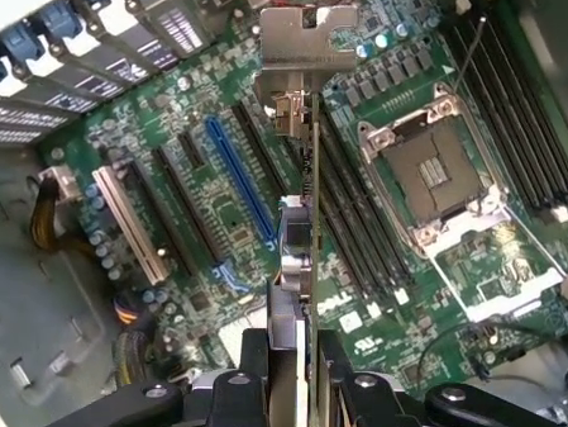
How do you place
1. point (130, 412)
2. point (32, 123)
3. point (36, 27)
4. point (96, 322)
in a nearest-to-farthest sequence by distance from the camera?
point (130, 412) → point (36, 27) → point (32, 123) → point (96, 322)

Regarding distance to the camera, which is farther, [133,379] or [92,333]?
[92,333]

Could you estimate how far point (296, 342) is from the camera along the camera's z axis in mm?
139

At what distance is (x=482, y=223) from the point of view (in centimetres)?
33.0

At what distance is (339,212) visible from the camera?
0.336 metres

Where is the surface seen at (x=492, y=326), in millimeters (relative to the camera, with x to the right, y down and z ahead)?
(138, 75, 339)

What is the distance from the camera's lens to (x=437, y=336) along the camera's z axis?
349mm

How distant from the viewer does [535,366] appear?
0.367m

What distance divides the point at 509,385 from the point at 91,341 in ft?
0.962

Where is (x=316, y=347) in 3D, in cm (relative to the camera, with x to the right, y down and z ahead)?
(0.9, 3.8, 14.1)

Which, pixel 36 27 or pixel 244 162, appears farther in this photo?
pixel 244 162

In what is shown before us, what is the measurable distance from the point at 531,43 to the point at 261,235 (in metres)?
0.216

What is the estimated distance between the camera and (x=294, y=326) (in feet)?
0.469

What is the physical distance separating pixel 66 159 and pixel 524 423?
31.9cm

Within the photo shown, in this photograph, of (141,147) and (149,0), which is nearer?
(149,0)

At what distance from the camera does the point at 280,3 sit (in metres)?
0.317

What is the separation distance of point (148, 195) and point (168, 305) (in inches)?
3.10

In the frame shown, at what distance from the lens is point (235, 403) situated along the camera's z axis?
0.314ft

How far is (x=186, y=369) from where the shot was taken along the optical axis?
35.0 cm

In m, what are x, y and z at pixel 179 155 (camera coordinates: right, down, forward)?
(-0.072, -0.040, 0.335)

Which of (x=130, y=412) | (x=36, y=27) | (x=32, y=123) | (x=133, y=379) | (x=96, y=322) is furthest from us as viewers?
(x=96, y=322)

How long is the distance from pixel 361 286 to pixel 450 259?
64mm

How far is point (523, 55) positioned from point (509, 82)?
0.021 metres
